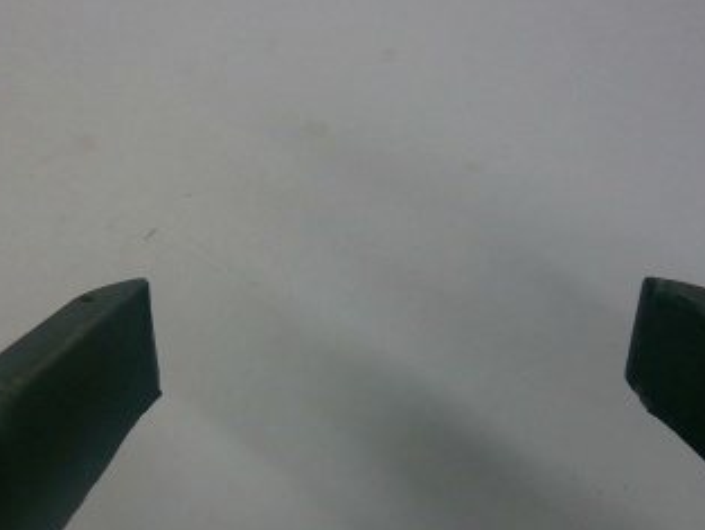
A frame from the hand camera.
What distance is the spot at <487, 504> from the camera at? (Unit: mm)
The camera is 136 mm from the spot at <487, 504>.
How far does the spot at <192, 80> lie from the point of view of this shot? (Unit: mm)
Looks like 194 mm.
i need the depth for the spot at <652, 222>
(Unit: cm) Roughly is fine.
16 cm.
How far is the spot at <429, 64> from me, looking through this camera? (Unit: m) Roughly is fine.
0.19 m.
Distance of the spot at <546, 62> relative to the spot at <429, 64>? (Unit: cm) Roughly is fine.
That's roughly 4 cm.
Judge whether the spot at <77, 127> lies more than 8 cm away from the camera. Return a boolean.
True
